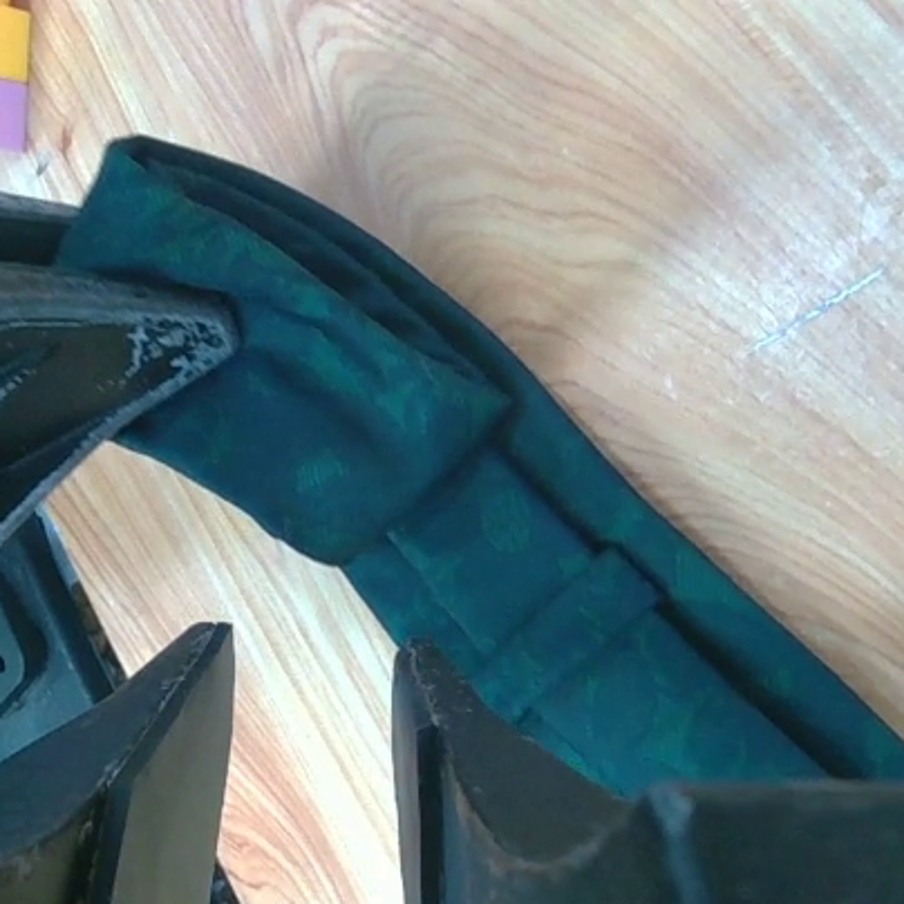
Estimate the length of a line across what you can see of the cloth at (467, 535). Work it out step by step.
Real span: about 6.0 cm
Opposite edges: (394, 637), (559, 408)
Span in pixels = sqrt((559 - 394)^2 + (637 - 408)^2) = 282 px
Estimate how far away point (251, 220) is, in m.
0.174
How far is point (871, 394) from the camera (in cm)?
15.0
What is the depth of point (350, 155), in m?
0.208
